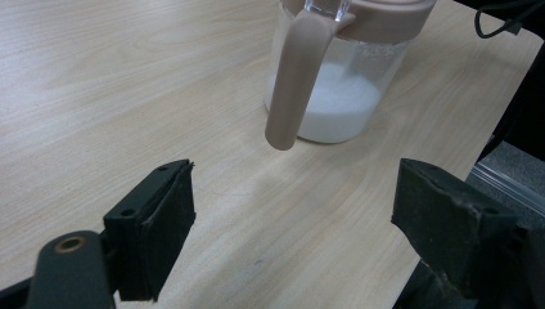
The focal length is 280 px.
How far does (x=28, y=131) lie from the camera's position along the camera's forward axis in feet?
0.547

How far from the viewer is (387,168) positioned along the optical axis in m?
0.188

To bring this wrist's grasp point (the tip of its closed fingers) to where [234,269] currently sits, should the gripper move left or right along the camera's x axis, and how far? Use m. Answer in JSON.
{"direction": "left", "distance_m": 0.028}

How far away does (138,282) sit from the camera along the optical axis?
6.7 cm

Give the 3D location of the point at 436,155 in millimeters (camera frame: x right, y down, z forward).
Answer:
(119, 0, 202)

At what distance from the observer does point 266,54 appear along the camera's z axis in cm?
25.7

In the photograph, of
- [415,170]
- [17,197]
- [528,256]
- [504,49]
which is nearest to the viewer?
[528,256]

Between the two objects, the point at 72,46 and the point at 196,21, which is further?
the point at 196,21

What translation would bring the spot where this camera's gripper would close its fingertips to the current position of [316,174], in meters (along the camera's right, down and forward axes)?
(0.018, 0.005, 0.063)

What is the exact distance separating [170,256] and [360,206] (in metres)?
0.119

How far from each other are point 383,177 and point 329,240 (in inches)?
2.44

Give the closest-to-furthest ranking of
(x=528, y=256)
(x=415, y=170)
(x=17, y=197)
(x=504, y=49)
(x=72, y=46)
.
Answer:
(x=528, y=256) < (x=415, y=170) < (x=17, y=197) < (x=72, y=46) < (x=504, y=49)

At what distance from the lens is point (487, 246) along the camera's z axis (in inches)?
2.38

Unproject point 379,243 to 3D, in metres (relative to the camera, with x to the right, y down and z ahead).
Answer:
(0.059, 0.049, 0.152)

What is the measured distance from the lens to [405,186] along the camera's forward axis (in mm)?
86

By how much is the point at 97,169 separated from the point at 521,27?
0.512 meters

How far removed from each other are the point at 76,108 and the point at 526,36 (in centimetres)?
50.7

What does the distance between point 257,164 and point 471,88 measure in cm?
22.9

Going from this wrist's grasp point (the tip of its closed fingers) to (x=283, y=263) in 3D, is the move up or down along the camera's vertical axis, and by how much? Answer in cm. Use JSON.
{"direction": "down", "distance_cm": 4.6}

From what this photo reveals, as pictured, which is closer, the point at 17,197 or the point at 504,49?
the point at 17,197

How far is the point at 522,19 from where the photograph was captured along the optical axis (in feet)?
1.205

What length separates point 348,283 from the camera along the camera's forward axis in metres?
0.136

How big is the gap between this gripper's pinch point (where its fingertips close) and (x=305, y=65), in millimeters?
46

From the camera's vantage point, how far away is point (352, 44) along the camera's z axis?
0.444ft

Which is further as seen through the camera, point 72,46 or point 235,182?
point 72,46

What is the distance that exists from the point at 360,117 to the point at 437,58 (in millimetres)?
182

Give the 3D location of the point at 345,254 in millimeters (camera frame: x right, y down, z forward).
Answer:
(38, 52, 146)
